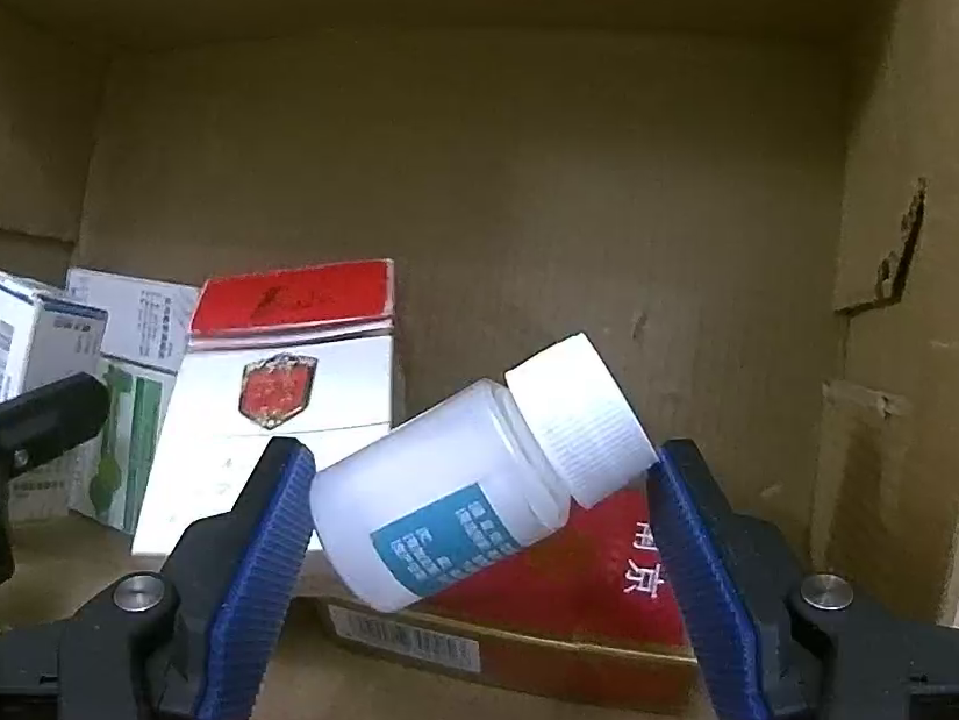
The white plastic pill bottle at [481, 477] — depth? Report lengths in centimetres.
10.9 cm.
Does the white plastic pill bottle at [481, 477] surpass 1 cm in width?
Yes.
